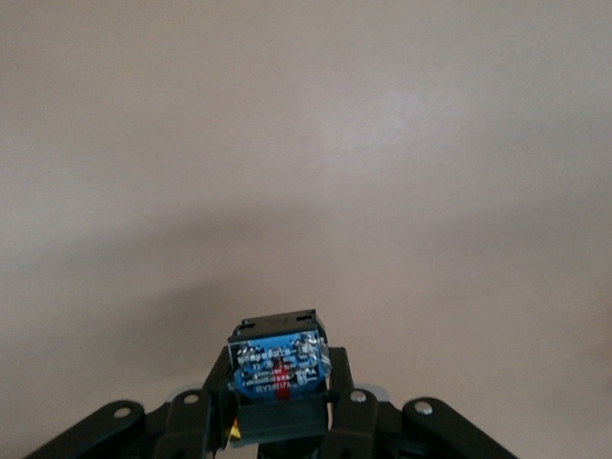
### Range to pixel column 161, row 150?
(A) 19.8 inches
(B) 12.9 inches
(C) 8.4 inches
B

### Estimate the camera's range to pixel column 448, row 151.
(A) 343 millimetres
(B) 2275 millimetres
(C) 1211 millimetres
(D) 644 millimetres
A

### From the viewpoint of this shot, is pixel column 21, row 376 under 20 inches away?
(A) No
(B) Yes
B

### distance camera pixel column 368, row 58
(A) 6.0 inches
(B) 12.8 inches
B

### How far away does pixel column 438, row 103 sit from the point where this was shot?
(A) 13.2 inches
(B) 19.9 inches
A

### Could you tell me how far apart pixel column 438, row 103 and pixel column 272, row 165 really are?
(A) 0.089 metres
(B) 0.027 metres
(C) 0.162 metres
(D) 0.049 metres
C

